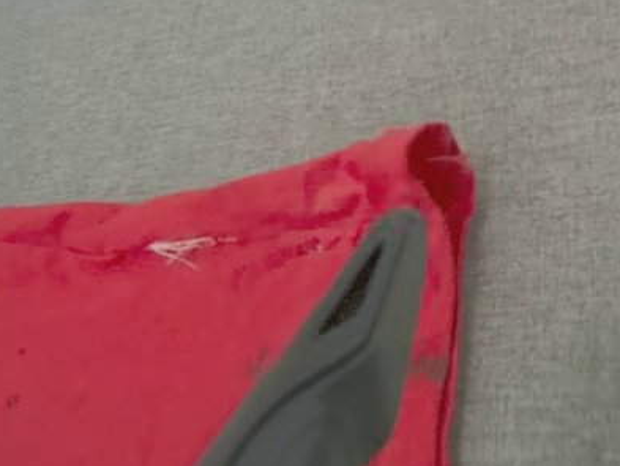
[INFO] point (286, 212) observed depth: 0.200 meters
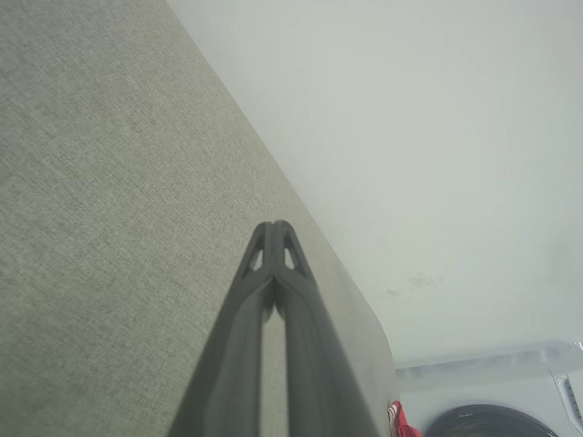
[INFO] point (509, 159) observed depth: 0.635 meters
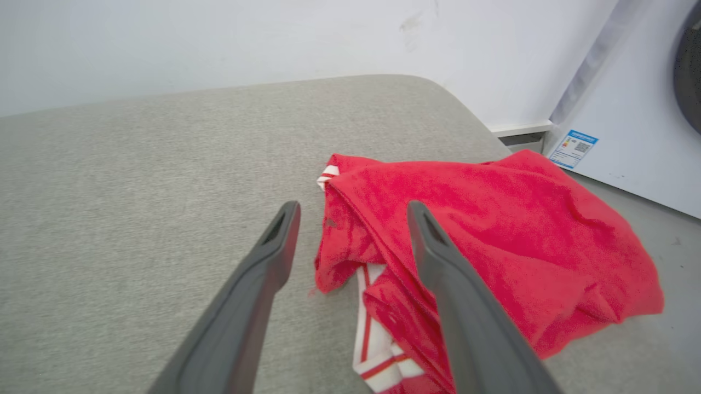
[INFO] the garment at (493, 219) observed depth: 0.171 meters
